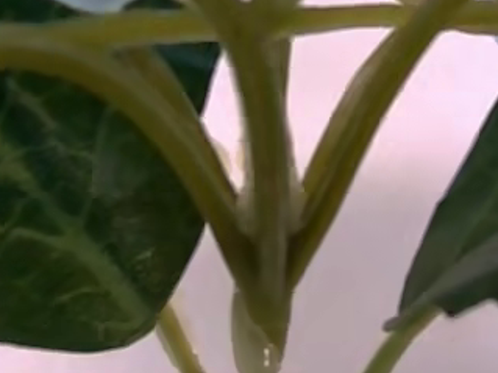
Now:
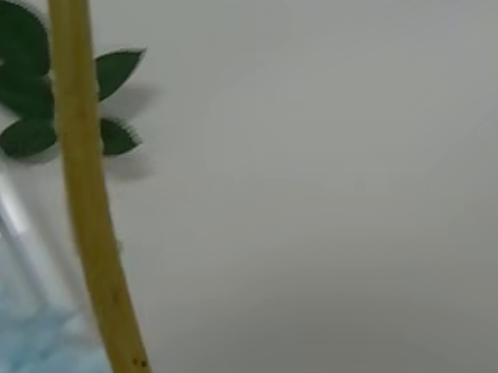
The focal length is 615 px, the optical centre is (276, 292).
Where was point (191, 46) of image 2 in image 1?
out of view
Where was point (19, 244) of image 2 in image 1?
out of view
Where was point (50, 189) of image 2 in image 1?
out of view
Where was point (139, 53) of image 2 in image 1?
out of view
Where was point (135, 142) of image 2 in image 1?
out of view
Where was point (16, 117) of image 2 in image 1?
out of view
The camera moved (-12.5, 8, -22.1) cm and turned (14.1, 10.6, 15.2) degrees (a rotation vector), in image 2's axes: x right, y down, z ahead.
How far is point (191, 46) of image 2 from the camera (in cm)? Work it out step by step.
In image 1: out of view, so can't triangulate
Depth ≈ 46.7 cm
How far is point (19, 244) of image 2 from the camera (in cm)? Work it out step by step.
In image 1: out of view, so can't triangulate
Depth ≈ 36.8 cm
